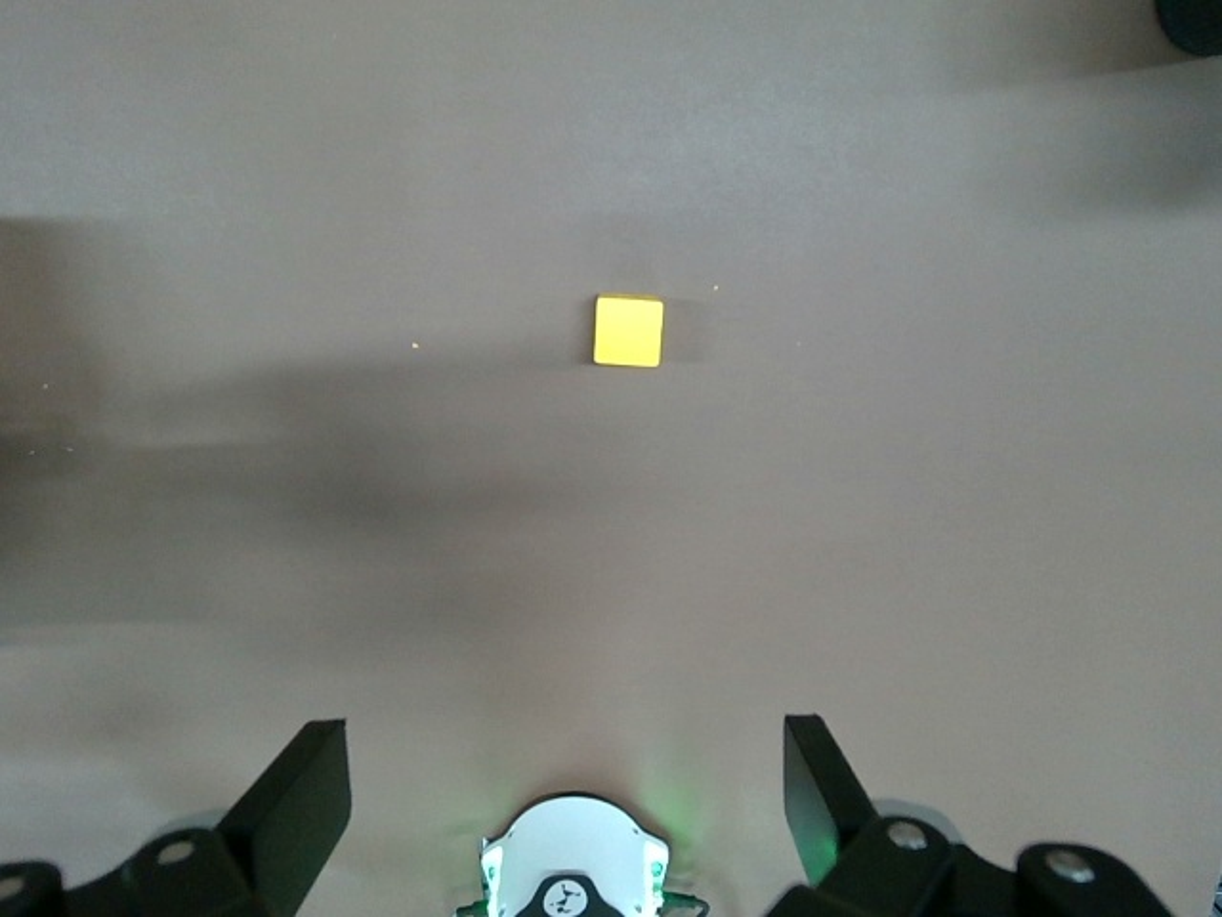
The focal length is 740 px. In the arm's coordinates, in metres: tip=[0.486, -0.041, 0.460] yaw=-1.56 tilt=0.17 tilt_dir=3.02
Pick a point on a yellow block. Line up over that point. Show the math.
Yellow block: pixel (625, 319)
Spot straight below the gripper: (608, 374)
Error right in the picture ~ 0.014 m
Error up in the picture ~ 0.049 m
Picture right, in the arm's axes = (cos(yaw), sin(yaw)) = (cos(-1.56), sin(-1.56)) = (0.011, -1.000)
Picture up, in the arm's axes = (-sin(yaw), cos(yaw)) = (1.000, 0.011)
Move = error right * picture right + error up * picture up = 0.014 * (0.011, -1.000) + 0.049 * (1.000, 0.011) = (0.049, -0.013) m
Target = tip + move = (0.486, -0.041) + (0.049, -0.013) = (0.535, -0.054) m
Distance to move = sqrt(0.049**2 + (-0.013)**2) = 0.051 m
Lined up to begin with (within 0.02 m)? 0.051 >= 0.02, so no
